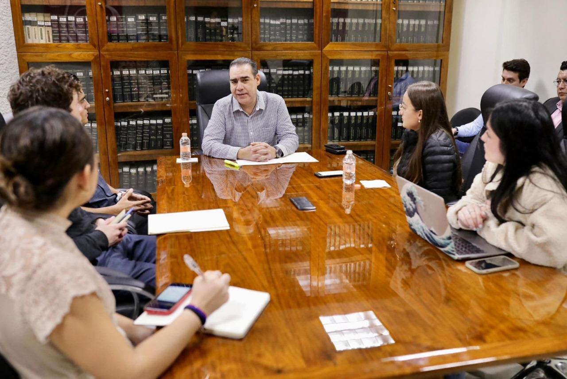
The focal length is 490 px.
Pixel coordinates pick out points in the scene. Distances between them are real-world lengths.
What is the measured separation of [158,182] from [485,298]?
5.54ft

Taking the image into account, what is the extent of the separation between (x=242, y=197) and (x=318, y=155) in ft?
3.52

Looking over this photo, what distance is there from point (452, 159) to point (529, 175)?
0.94 meters

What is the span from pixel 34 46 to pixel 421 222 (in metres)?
3.35

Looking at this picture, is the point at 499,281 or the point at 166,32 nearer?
the point at 499,281

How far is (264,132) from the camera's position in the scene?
10.5 ft

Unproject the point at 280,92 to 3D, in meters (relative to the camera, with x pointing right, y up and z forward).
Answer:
(-0.03, 0.85, 4.31)

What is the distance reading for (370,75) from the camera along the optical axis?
4387 millimetres

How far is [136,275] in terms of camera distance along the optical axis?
1.76 m

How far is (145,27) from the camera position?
3885 mm

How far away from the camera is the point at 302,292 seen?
1.28 m

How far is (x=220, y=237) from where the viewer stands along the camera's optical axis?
1.66 meters

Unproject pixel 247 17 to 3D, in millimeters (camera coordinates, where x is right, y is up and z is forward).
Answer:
(-295, 1407, 3990)

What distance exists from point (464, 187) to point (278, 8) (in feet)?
7.32

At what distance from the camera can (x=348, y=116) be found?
4477mm

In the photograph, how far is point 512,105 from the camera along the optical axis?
60.1 inches

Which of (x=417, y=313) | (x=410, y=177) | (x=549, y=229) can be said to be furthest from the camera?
(x=410, y=177)

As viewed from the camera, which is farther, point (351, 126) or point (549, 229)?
point (351, 126)

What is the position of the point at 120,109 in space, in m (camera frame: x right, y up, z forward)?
(-1.34, 0.66, 4.03)

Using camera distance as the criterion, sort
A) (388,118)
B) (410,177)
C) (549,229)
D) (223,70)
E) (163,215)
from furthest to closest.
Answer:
(388,118), (223,70), (410,177), (163,215), (549,229)

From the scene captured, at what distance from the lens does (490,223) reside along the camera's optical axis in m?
1.56

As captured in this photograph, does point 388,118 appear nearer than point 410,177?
No

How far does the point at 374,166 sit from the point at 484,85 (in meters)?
2.32
